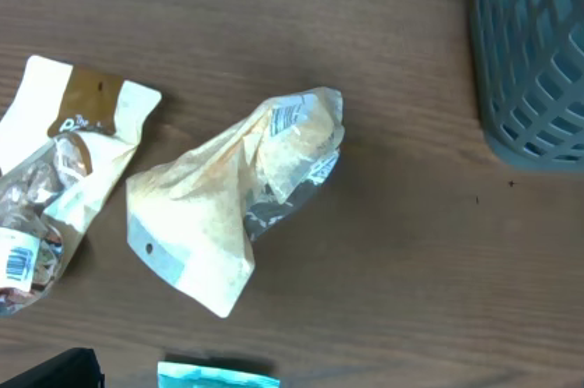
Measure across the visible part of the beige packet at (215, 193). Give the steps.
True size: about 16.9 cm
Edges: (158, 274), (285, 97)
Size in pixels = sqrt((285 - 158)^2 + (274 - 97)^2) = 218 px
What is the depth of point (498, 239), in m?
0.391
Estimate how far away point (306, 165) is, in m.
0.378
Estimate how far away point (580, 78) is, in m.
0.272
